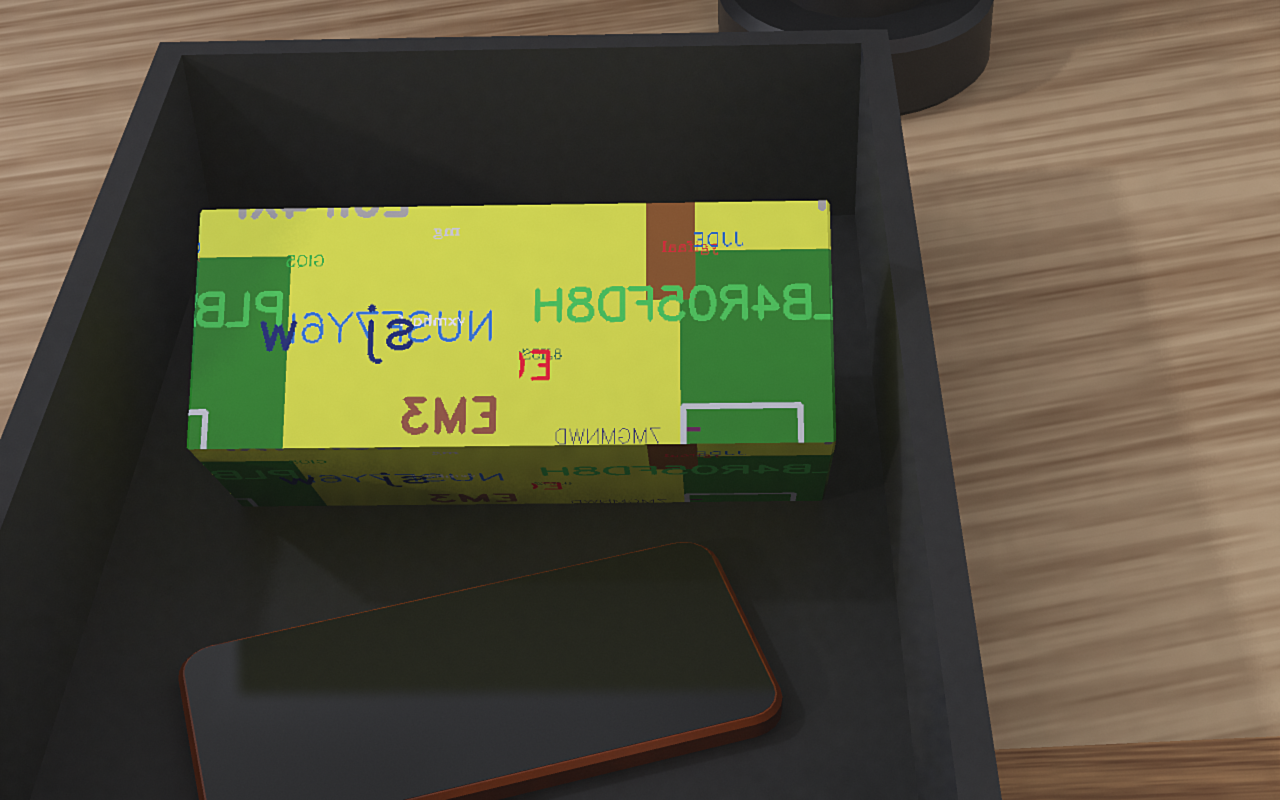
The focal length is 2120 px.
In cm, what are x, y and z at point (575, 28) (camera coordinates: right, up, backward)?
(-2.8, 16.0, -91.6)

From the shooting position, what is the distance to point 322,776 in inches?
22.44

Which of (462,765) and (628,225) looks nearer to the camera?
(462,765)

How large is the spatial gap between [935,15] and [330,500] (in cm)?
33.5

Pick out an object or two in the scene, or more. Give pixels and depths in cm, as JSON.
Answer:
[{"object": "box", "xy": [515, 354], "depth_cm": 60.6}]

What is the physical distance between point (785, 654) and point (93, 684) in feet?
0.654

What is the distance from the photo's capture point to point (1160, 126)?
2.752 ft

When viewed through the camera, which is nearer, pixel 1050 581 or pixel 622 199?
pixel 1050 581

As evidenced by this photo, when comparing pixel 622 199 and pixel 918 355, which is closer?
pixel 918 355

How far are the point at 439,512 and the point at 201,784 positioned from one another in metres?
0.130

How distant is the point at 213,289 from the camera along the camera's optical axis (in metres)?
0.615

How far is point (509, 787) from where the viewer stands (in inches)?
22.40

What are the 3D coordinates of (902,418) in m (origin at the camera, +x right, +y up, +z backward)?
(0.074, -0.005, -0.602)

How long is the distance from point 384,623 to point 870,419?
7.06 inches

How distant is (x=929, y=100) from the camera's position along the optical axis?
84.7 cm

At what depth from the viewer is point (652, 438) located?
1.962ft

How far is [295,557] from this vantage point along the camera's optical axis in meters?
0.651

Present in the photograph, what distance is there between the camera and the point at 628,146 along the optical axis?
0.774 meters
